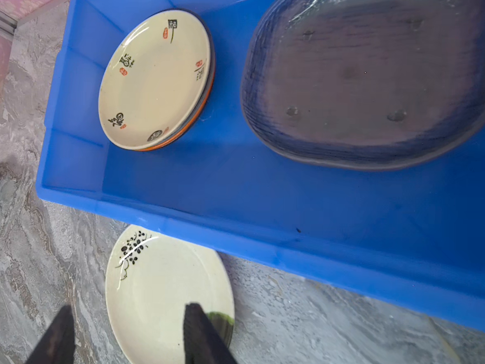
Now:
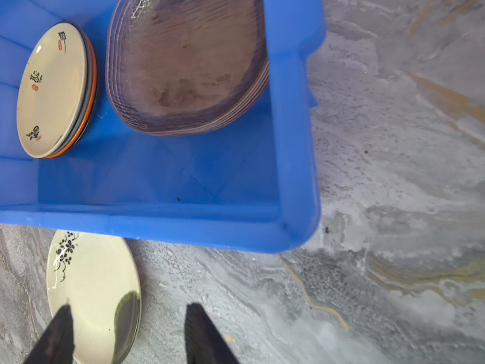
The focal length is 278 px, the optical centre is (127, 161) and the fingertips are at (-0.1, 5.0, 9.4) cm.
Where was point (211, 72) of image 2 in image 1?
[382, 108]
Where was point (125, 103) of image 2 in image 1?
[256, 116]
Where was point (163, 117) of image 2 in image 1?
[305, 142]
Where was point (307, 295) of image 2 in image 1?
out of view
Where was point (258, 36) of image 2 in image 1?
[469, 81]
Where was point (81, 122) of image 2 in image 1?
[187, 123]
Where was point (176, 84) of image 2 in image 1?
[327, 110]
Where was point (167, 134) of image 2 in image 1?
[310, 161]
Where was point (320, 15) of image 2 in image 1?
out of view
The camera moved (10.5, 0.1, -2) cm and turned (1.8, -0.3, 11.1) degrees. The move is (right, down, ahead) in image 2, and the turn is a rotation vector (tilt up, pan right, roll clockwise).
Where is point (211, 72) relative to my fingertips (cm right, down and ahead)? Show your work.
Match in image 1: (382, 108)
Lens distortion: small
Without the rotation = (382, 108) rotated by (-1.8, 0.3, -11.1) degrees = (368, 69)
Shift in x = 368 − 211 = 157 px
Pixels from centre = 368 − 127 = 241 px
Depth = (focal length × move right − pixels from centre × move ahead) ÷ shift = (278 × 10.5 − 241 × (-2)) ÷ 157 = (2919 − (-482)) ÷ 157 = 3401 ÷ 157 = 21.7 cm
Right of the camera ≈ 6.6 cm
Down from the camera ≈ -6.5 cm
Offset = (right, down, depth) − fingertips = (6.6, -6.5, 21.7) − (-0.1, 5.0, 9.4) = (6.7, -11.5, 12.3) cm
Is that point where the fingertips would close? no
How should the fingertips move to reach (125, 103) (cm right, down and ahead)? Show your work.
Match in image 1: (256, 116)
Lens distortion: small
Without the rotation = (256, 116) rotated by (-1.8, 0.3, -11.1) degrees = (247, 101)
Shift in x = 247 − 125 = 122 px
Pixels from centre = 247 − 127 = 120 px
Depth = (focal length × move right − pixels from centre × move ahead) ÷ shift = (278 × 10.5 − 120 × (-2)) ÷ 122 = (2919 − (-240)) ÷ 122 = 3159 ÷ 122 = 25.9 cm
Right of the camera ≈ -0.2 cm
Down from the camera ≈ -5.1 cm
Offset = (right, down, depth) − fingertips = (-0.2, -5.1, 25.9) − (-0.1, 5.0, 9.4) = (-0.1, -10.1, 16.5) cm
Is that point where the fingertips would close? no
